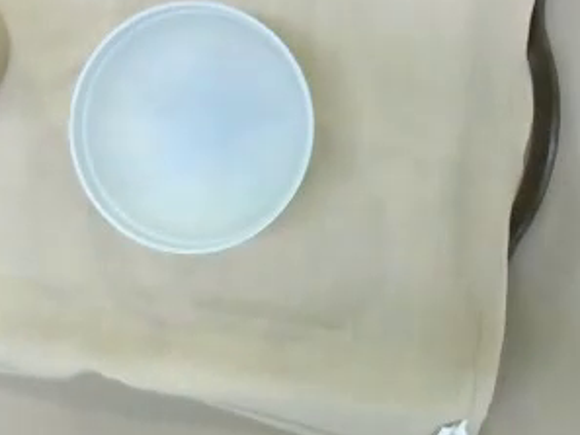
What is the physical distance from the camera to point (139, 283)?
37.8cm

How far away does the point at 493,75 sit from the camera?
0.337m

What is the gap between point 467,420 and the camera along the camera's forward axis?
0.351m

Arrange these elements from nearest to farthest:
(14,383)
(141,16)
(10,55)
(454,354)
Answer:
(141,16)
(454,354)
(10,55)
(14,383)

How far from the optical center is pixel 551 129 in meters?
0.310

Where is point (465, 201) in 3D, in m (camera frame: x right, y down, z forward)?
(0.087, -0.009, 0.346)

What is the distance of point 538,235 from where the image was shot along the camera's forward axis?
35.2 cm

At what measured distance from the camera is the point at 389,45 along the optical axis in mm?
346

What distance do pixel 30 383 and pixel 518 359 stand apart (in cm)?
29.0

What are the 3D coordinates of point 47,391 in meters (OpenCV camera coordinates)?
(-0.150, 0.103, 0.411)

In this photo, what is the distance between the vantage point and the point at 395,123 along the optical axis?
0.349m

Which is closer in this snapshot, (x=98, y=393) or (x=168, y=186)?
(x=168, y=186)

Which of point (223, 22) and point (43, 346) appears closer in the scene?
point (223, 22)

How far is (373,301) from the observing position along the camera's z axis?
358mm

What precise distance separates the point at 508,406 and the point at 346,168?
15.7cm

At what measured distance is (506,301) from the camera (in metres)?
0.329

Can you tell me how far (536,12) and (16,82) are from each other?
0.276m

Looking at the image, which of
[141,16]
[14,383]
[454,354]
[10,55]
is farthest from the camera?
[14,383]

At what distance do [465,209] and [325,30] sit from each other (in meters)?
0.114

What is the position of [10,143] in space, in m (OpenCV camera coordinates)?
(-0.158, -0.045, 0.383)

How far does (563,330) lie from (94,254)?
257mm

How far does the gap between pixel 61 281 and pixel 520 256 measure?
0.250m

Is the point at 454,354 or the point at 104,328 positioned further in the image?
the point at 104,328
